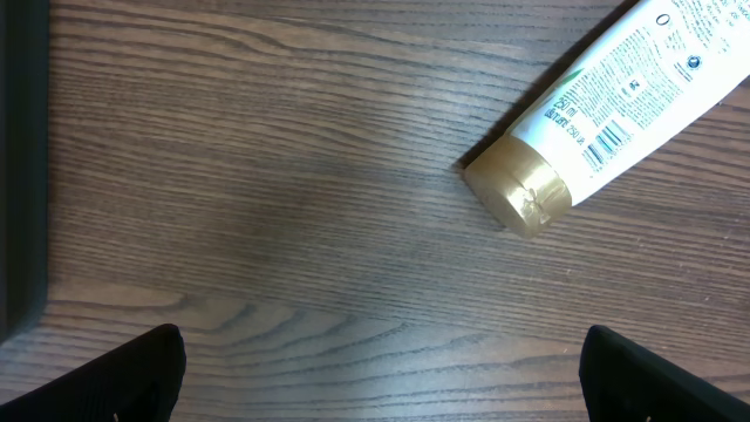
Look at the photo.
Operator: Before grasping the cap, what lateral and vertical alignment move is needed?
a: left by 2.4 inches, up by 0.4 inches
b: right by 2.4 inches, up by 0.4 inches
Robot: b
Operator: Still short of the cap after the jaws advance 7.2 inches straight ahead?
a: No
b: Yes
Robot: a
